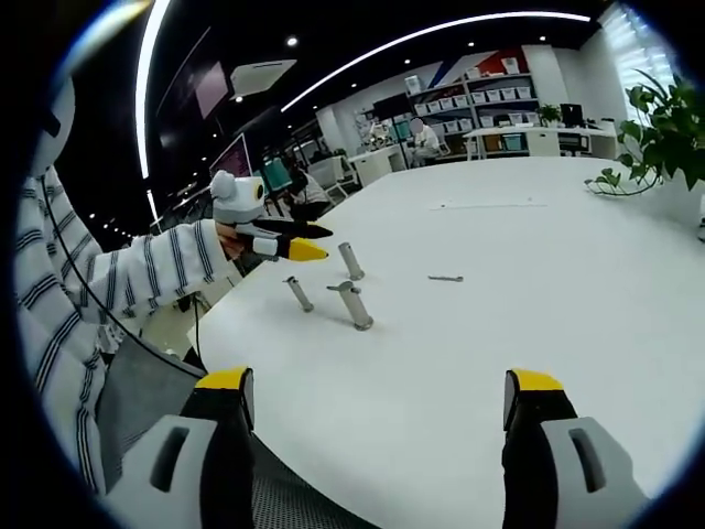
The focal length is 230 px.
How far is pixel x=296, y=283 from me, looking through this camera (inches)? Roughly 13.6 inches
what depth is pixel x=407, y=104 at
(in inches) Roughly 117.3 inches
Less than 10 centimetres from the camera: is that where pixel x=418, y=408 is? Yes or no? No
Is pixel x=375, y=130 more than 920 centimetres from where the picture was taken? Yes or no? No
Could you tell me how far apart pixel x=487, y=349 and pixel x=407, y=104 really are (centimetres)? Roughly 391.1 centimetres
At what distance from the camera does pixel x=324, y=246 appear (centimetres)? Roughly 59.1 centimetres
